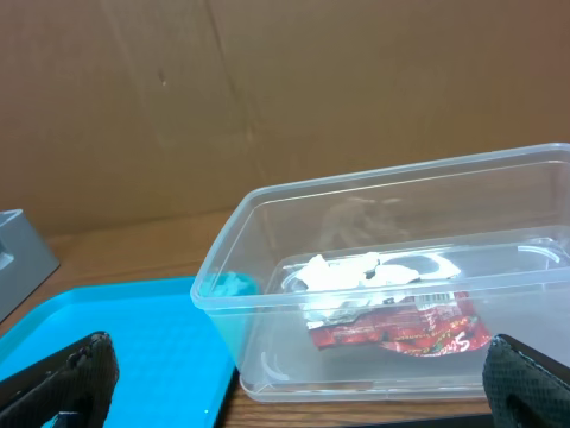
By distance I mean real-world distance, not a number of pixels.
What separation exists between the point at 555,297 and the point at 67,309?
52.3 centimetres

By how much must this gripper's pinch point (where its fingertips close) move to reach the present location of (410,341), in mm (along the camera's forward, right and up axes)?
(158, 80, -50)

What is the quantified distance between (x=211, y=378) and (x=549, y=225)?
1.148 ft

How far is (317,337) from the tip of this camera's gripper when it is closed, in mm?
176

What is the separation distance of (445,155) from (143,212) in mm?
522

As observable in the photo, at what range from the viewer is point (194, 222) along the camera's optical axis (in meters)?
0.654

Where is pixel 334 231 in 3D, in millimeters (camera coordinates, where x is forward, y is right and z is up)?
(422, 55, -19)

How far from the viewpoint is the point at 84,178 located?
0.684 meters

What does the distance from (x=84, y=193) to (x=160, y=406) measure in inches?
19.46

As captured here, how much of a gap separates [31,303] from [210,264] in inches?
15.26

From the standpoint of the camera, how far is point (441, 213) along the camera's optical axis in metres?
0.391

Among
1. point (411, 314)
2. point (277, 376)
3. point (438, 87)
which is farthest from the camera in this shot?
point (438, 87)

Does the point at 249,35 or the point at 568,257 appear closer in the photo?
the point at 568,257

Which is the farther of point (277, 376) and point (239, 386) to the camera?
point (239, 386)

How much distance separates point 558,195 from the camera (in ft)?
1.141

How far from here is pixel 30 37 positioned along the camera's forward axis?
0.576 meters

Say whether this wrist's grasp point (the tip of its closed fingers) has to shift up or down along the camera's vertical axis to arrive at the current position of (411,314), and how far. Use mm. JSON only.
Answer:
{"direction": "down", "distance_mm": 28}

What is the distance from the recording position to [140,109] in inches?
23.94

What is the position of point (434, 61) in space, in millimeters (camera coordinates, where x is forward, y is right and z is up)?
(517, 204, 209)

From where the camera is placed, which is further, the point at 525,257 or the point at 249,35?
the point at 249,35

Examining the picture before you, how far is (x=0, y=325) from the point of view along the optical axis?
1.674 feet

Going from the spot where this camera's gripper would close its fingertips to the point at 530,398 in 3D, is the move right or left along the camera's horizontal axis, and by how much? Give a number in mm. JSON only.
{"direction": "right", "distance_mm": 47}

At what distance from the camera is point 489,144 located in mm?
561

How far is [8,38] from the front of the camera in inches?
22.92

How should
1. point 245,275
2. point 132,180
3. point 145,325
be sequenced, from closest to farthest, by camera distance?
point 245,275
point 145,325
point 132,180

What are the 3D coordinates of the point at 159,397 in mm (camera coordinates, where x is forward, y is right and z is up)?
(331, -106, -156)

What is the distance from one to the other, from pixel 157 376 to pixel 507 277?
0.991 feet
